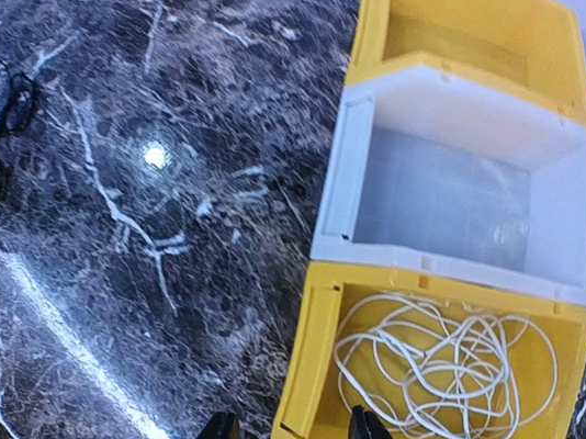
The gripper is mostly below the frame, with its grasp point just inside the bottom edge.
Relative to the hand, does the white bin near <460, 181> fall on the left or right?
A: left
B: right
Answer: B
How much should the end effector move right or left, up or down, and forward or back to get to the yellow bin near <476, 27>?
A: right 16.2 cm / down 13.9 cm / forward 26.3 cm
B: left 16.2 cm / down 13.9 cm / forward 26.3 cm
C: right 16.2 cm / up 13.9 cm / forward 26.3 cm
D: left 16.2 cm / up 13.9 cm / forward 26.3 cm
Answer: C
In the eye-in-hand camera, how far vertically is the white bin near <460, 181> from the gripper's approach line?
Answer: up 1.1 cm
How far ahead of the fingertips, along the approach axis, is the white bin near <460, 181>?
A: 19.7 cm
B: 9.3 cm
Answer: A
